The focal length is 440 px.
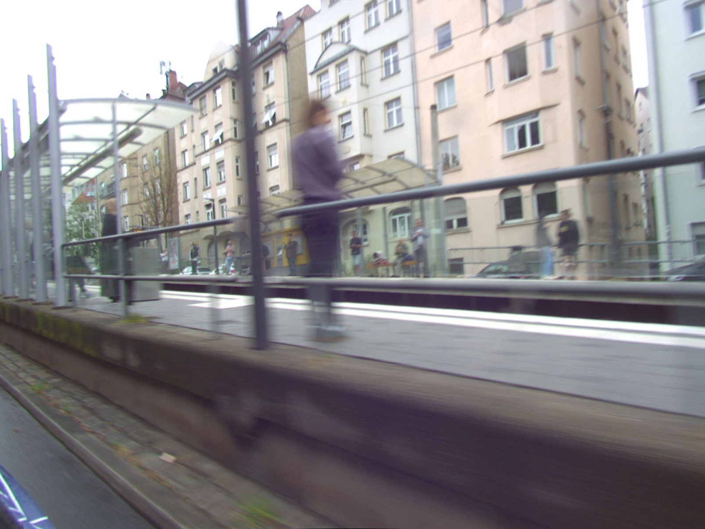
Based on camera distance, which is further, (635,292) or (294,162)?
(635,292)

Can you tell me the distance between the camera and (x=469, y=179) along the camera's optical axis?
1861 mm

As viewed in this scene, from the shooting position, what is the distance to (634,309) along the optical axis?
30.1ft

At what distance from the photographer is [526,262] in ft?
5.66

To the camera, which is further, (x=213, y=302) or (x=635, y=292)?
(x=635, y=292)

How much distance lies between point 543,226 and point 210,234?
113ft

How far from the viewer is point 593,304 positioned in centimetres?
966

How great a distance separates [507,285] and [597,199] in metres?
23.4

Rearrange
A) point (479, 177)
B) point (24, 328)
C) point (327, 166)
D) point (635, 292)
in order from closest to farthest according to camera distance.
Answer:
point (479, 177) → point (327, 166) → point (24, 328) → point (635, 292)

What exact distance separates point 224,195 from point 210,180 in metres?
2.90

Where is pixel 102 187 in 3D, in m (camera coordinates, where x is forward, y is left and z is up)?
(6.71, 3.82, 1.15)

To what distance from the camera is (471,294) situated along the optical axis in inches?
433

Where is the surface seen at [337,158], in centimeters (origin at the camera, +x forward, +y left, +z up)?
(299, 10, 70)

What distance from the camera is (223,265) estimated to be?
10.7ft

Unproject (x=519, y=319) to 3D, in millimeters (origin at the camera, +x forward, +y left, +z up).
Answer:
(3537, -1342, -434)

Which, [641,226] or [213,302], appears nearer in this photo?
[213,302]

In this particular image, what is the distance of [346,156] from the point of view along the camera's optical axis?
2967 mm

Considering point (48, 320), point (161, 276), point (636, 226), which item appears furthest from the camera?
point (636, 226)

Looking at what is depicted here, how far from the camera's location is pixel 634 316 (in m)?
9.18

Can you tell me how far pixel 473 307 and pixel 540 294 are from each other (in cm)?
214

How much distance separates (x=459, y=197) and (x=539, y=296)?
8.79 meters

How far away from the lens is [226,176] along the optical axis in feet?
126

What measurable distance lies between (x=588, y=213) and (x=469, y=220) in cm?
2230
